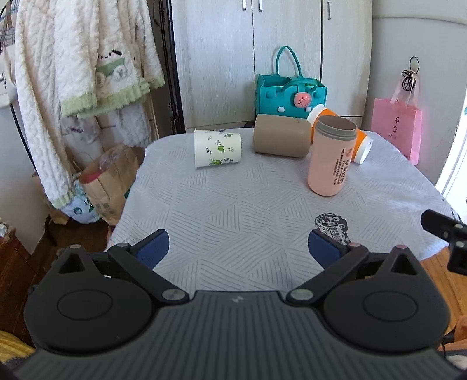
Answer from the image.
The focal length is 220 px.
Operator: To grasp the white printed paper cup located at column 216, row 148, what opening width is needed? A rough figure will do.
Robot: 8 centimeters.
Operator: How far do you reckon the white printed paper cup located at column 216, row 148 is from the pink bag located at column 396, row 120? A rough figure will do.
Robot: 93 centimeters.
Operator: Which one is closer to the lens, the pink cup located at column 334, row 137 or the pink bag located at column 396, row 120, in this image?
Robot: The pink cup.
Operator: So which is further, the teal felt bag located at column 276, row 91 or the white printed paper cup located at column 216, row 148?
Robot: The teal felt bag.
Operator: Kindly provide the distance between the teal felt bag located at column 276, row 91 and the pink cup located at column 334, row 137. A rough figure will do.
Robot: 61 centimeters.
